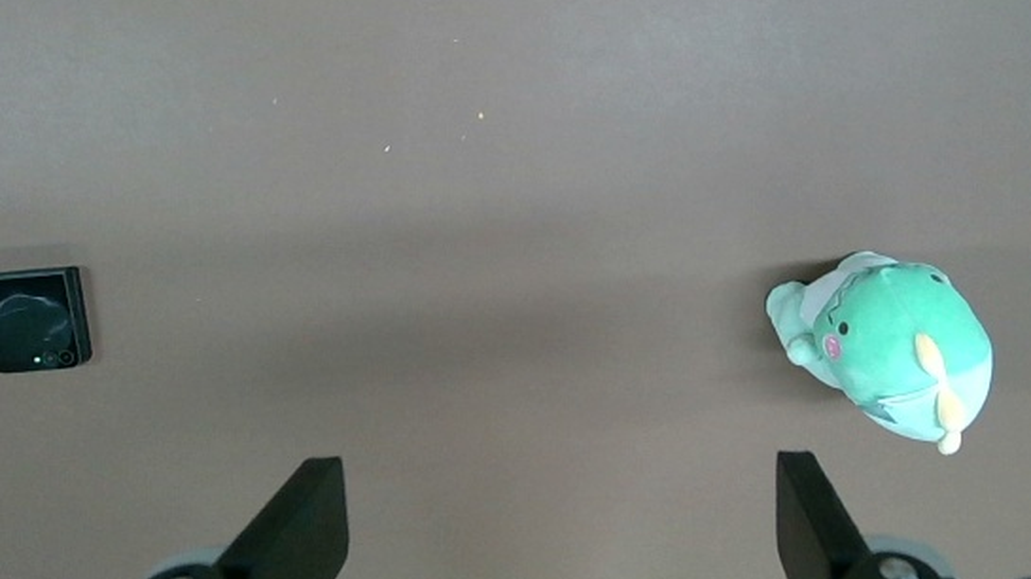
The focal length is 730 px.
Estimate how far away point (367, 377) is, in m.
0.619
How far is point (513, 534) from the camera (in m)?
0.639
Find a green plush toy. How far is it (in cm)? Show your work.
Position in the image: (880, 330)
Edge pixels: (847, 394), (936, 269)
Span in pixels = sqrt((936 - 847)^2 + (394 - 269)^2) = 153 px
True span ≈ 9.7 cm
Depth = focal length * true span / span in pixels = 730 * 9.7 / 153 = 46.3 cm
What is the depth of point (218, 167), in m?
0.596
